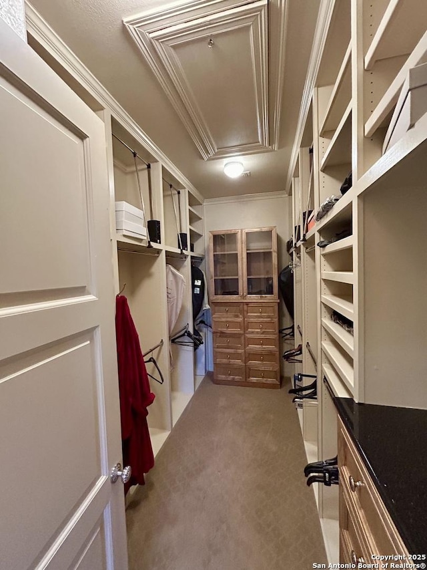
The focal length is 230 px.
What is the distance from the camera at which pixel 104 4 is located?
96cm

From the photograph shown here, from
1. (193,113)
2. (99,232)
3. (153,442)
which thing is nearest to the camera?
(99,232)

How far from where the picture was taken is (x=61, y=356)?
63 cm

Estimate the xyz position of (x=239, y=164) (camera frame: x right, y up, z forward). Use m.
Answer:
(0.26, 1.21, 2.34)

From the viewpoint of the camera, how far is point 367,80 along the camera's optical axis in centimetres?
80

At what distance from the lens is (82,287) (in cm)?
74

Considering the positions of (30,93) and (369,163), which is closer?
(30,93)

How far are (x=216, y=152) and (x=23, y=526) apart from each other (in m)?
2.49

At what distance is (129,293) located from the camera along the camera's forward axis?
2.30 metres

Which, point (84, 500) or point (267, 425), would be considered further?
point (267, 425)

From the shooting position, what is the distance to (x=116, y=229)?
5.06 feet

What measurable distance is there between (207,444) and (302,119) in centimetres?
278

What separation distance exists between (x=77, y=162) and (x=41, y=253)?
340mm

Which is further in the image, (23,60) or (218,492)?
(218,492)

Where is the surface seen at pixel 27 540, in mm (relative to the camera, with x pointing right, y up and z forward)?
(-403, -554, 507)

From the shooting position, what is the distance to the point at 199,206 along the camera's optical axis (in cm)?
364

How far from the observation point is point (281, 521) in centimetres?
146

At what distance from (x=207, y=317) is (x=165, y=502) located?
7.40 feet

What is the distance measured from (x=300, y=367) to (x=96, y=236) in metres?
2.50

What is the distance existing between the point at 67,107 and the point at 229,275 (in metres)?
2.71

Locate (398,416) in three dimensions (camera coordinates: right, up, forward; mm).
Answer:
(625, -444, 789)

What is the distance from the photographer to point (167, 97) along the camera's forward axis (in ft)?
4.83

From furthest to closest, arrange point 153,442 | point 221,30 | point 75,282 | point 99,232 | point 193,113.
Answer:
point 153,442
point 193,113
point 221,30
point 99,232
point 75,282
